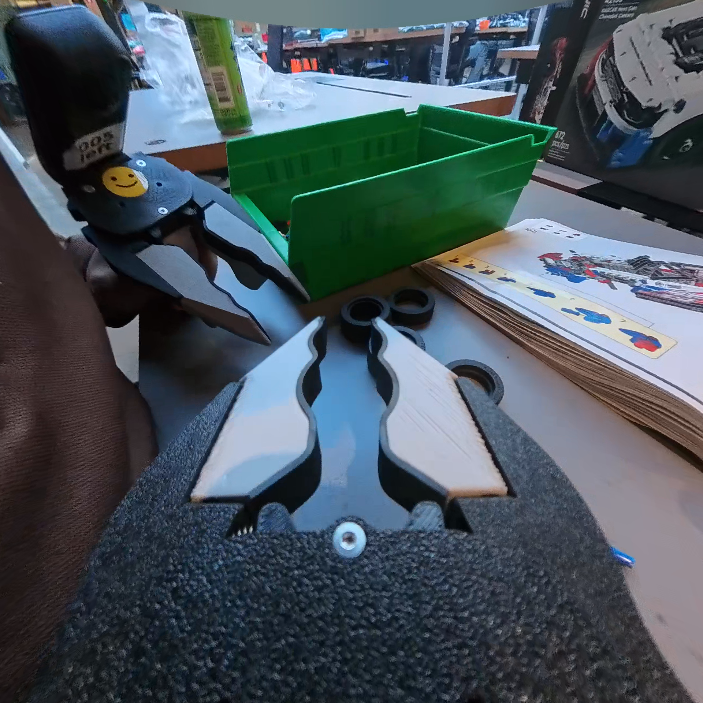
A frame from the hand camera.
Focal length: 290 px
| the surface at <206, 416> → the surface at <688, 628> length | 21 centimeters |
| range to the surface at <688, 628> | 13 centimeters |
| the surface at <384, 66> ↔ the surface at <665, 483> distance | 414 centimeters |
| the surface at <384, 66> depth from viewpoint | 302 centimeters |
